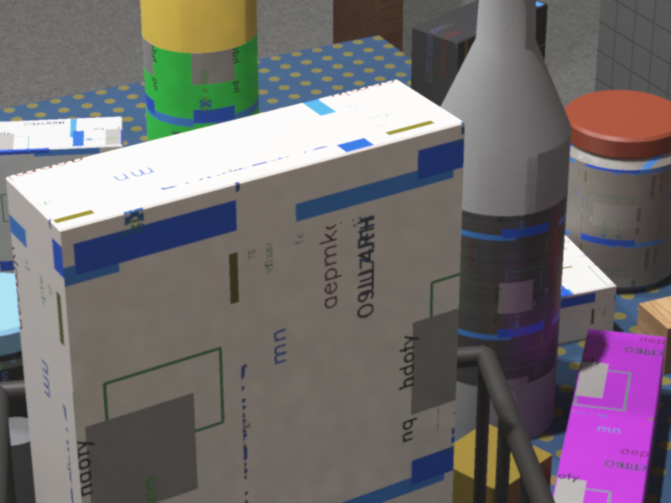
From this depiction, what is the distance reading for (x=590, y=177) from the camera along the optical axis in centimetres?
124.6

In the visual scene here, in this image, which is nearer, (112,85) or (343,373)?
(343,373)

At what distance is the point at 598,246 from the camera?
1.265m

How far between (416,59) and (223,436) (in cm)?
48.8

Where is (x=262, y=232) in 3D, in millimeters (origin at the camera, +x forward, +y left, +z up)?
(796, 30, 8)

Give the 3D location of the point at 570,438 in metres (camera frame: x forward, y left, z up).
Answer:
(1.061, -0.128, -0.102)

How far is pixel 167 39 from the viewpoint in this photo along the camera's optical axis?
49.39 inches

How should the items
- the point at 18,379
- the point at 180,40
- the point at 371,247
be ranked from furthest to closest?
1. the point at 180,40
2. the point at 18,379
3. the point at 371,247

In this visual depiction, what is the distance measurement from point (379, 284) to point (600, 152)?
430mm

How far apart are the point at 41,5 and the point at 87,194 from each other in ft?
9.871

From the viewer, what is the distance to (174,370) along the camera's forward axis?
2.631 feet

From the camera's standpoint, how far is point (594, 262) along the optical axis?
4.173 feet

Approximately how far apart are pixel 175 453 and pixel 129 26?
285.8 centimetres

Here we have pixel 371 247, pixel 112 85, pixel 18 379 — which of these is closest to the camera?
pixel 371 247

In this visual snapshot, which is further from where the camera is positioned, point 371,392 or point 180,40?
point 180,40

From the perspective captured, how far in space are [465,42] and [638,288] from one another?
7.95 inches

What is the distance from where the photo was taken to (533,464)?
87.6 centimetres

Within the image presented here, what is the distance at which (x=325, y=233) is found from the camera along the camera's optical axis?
814 mm

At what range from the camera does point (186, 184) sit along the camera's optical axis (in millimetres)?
777

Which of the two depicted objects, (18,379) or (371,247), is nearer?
(371,247)

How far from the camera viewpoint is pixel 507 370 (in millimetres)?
1102

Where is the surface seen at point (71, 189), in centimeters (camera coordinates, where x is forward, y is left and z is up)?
(77.4, 10.5, 2.5)

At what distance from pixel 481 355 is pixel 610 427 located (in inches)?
5.71
